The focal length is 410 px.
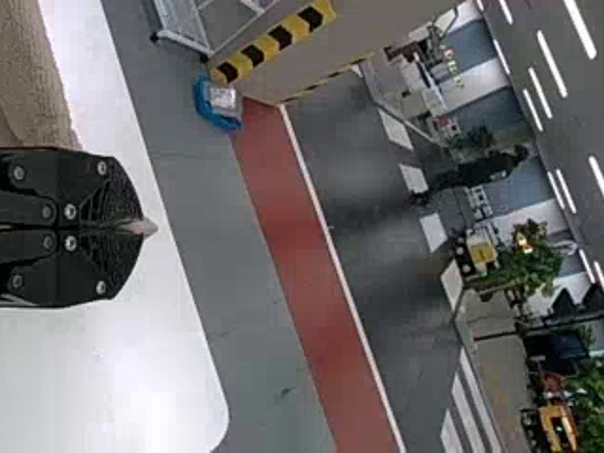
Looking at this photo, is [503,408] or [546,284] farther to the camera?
[546,284]

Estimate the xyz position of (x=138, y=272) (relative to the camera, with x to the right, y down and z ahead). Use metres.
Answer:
(-0.200, 0.057, 0.491)

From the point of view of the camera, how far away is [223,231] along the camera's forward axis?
2.013 metres

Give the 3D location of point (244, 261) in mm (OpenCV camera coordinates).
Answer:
(-296, 178, 2078)

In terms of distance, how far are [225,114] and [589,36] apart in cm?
507.7

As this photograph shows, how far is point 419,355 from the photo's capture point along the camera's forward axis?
4144 mm

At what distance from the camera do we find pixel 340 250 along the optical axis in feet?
10.692

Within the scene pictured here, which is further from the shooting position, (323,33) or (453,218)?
(453,218)

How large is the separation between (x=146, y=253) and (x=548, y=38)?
26.909 ft

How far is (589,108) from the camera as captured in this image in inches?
243.89

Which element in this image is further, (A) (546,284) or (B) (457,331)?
(A) (546,284)

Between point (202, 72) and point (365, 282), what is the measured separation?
210.4 centimetres

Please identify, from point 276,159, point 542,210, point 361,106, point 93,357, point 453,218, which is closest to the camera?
point 93,357

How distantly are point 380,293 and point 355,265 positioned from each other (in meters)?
0.480

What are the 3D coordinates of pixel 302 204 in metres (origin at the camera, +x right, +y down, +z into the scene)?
(0.002, -0.154, 2.926)

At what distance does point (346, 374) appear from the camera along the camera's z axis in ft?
8.645

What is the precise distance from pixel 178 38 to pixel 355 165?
8.704 ft

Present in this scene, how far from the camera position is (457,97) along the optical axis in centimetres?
1297.5

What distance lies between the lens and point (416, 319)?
14.596 feet

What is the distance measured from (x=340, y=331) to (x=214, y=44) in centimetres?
196.7

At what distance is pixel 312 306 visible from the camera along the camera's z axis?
2.551 meters

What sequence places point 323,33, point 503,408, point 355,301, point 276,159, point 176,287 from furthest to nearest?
point 503,408
point 355,301
point 276,159
point 323,33
point 176,287

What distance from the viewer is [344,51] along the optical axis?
2562mm
